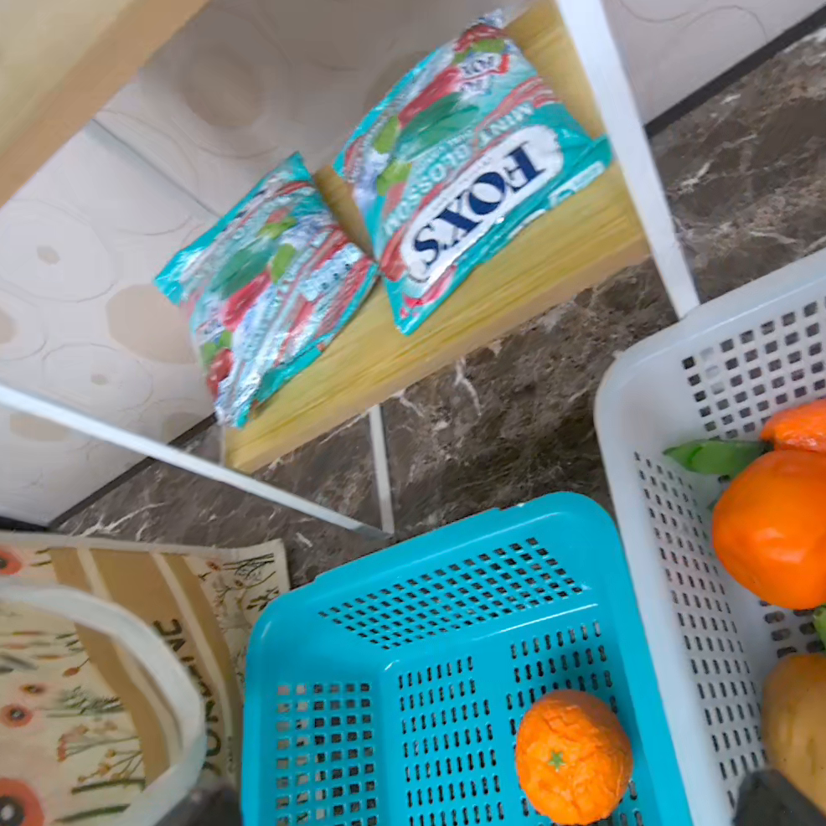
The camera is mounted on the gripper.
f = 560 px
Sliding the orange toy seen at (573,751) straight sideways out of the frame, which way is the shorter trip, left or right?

Right.

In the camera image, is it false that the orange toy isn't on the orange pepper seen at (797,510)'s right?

No.

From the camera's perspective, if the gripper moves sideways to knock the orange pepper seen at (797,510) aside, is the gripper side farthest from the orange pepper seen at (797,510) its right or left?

Left.

